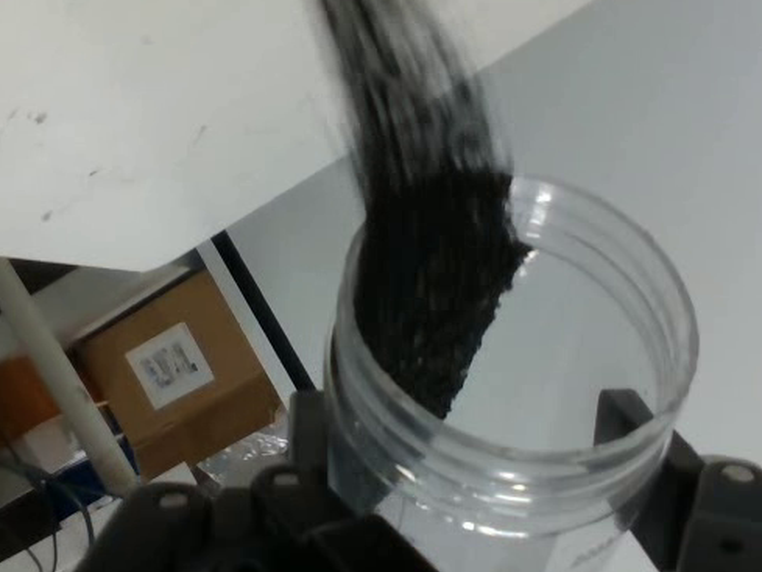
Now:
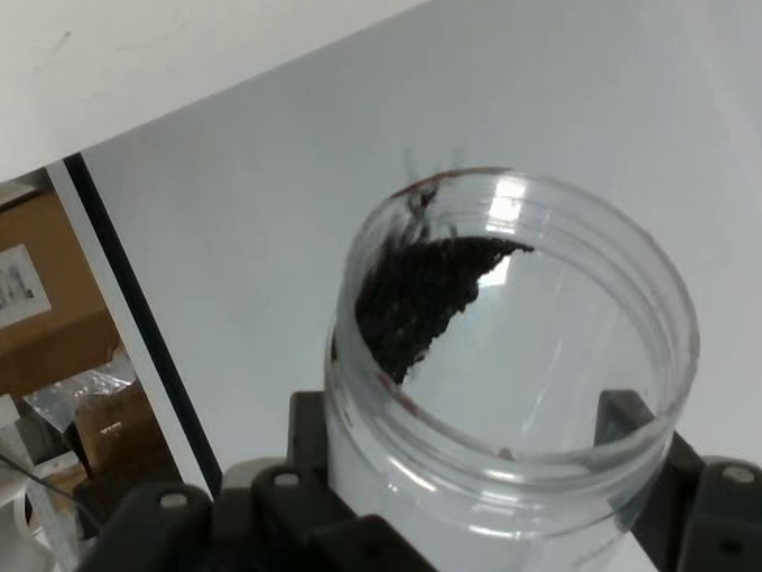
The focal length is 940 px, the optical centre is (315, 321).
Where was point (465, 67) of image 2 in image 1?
[585, 95]
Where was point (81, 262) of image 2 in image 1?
[238, 332]
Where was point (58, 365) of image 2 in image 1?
[226, 431]
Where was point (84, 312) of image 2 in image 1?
[244, 378]
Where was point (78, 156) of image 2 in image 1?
[224, 234]
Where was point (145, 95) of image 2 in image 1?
[278, 170]
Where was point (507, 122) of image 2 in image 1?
[635, 141]
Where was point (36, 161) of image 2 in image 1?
[185, 243]
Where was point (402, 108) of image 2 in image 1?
[527, 143]
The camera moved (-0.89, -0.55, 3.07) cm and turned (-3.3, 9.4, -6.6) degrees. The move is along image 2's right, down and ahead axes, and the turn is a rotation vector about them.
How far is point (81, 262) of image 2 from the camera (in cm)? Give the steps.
Match in image 1: (238, 332)
Lens distortion: small
With the camera's turn undone = (238, 332) rotated by (3.3, -9.4, 6.6) degrees = (82, 259)
Parallax in y = 259 − 262 = -3 px, too small to triangulate
Depth by eye ≈ 124.3 cm
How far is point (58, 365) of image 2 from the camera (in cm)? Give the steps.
Match in image 1: (226, 431)
Lens distortion: small
With the camera's turn undone = (226, 431) rotated by (3.3, -9.4, 6.6) degrees = (58, 359)
Parallax in y = 359 − 365 = -6 px, too small to triangulate
Depth by eye ≈ 125.1 cm
